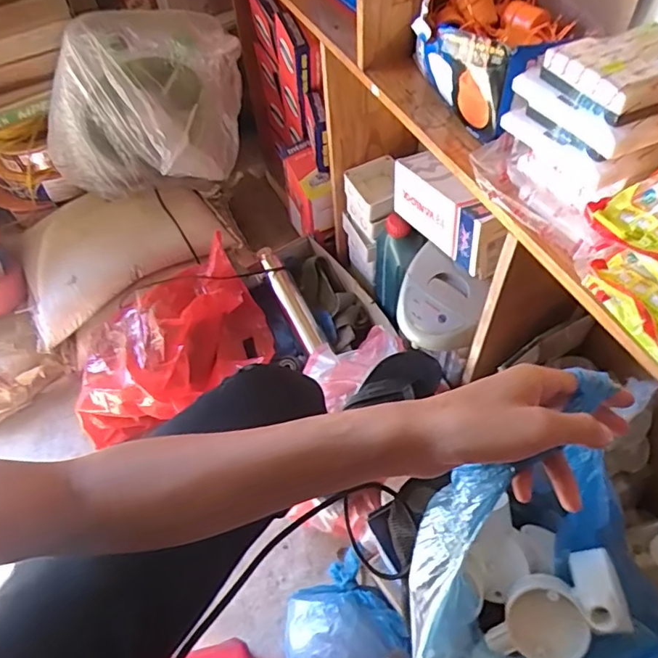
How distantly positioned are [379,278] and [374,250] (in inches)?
2.45

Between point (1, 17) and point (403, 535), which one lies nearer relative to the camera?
point (403, 535)

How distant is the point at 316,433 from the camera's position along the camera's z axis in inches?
13.53

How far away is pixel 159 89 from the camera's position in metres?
1.171

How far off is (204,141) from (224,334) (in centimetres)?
44.1

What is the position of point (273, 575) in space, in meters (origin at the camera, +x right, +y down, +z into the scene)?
(-0.109, 0.483, 1.036)

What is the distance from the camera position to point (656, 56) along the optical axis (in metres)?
0.446

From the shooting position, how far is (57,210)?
139.8 centimetres

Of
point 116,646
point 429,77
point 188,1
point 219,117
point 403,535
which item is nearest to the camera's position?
point 116,646

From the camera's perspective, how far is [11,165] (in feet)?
4.418

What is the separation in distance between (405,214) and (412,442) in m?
0.687

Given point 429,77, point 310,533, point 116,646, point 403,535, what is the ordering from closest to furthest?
point 116,646 < point 403,535 < point 429,77 < point 310,533

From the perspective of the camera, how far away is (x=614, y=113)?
0.436 metres

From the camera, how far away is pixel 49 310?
1269 mm

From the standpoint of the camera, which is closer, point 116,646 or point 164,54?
point 116,646

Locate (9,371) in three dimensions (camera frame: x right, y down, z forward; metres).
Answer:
(-0.752, 0.099, 1.245)

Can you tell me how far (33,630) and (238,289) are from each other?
32.56 inches

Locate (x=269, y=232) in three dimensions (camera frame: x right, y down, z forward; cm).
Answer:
(-18.2, -29.5, 161.1)

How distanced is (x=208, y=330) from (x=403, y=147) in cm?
56.1

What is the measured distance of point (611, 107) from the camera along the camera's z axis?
43.1 centimetres

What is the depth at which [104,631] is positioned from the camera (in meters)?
0.444

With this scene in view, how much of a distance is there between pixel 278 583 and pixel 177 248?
78.3 cm

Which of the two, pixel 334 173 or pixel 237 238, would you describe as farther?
pixel 237 238
